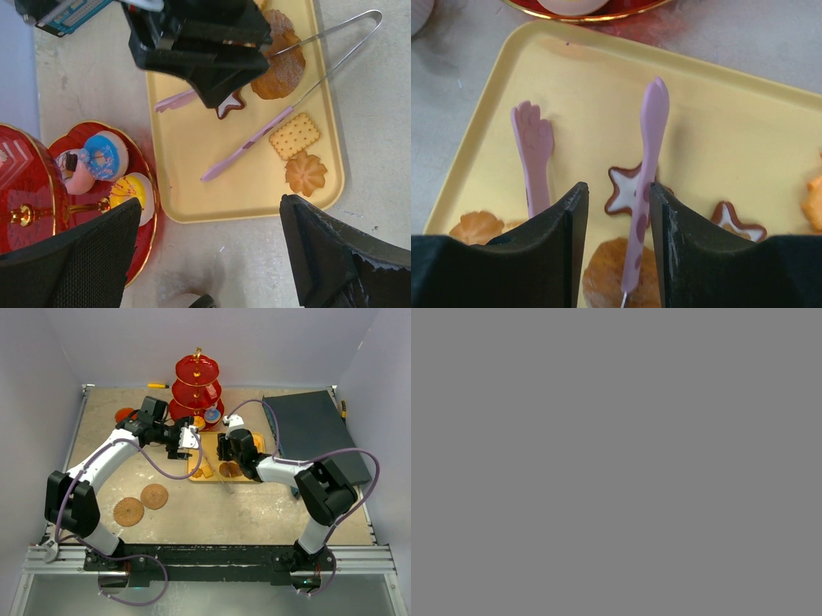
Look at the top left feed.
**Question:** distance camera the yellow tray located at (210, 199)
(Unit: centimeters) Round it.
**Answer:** 33 cm

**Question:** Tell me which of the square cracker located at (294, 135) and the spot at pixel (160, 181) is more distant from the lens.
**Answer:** the spot at pixel (160, 181)

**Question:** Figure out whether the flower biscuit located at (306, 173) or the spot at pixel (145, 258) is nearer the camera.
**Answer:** the flower biscuit located at (306, 173)

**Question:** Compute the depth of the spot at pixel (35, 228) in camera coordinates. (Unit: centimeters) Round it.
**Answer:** 31 cm

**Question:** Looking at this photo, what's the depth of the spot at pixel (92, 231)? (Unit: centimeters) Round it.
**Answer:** 10 cm

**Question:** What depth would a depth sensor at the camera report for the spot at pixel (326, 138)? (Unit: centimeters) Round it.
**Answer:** 27 cm

